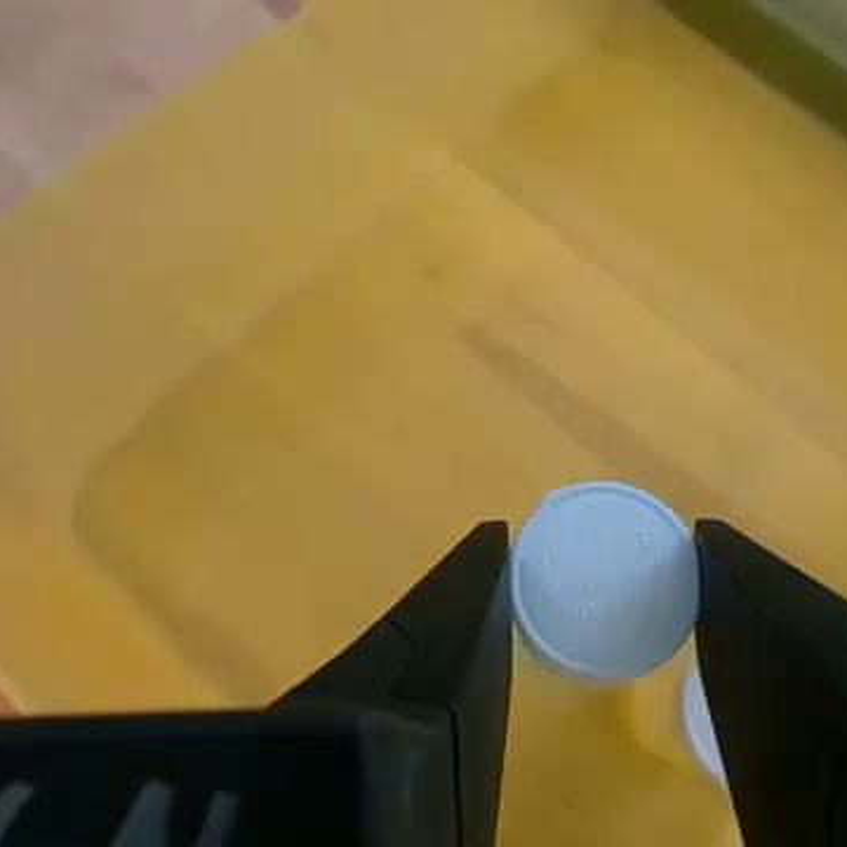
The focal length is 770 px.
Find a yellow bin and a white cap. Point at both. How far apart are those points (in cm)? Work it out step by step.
Yellow bin: pixel (801, 262), depth ~ 22.0 cm
White cap: pixel (603, 554), depth ~ 9.9 cm
Gap across the image ~ 9.3 cm
Depth gap = 22.0 - 9.9 = 12.1 cm
Straight-line distance = sqrt(gap across the image**2 + depth gap**2) = sqrt(9.3**2 + 12.1**2) = 15.3 cm
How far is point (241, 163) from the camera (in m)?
0.214
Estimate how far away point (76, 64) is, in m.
0.224
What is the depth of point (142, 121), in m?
0.216
